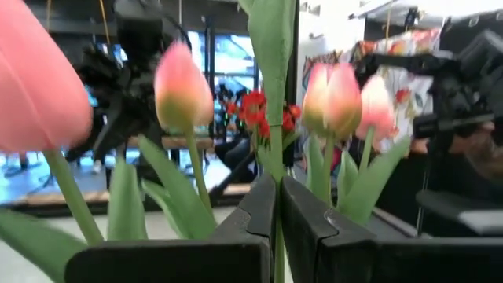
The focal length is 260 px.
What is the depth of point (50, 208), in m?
0.64
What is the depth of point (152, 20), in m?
0.34
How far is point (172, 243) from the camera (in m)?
0.04
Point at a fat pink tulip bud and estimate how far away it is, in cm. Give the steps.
Pixel: (184, 97)
Endpoints: (164, 54), (193, 126)
Span in pixels = √((193 − 164)² + (126 − 54)²) = 78 px
Actual span ≈ 5.2 cm
Distance = focal length × actual span ÷ span in pixels = 260 × 5.2 ÷ 78 = 17.3 cm
